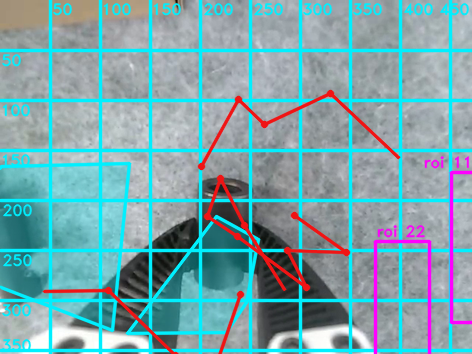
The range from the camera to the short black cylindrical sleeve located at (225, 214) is 4 in.
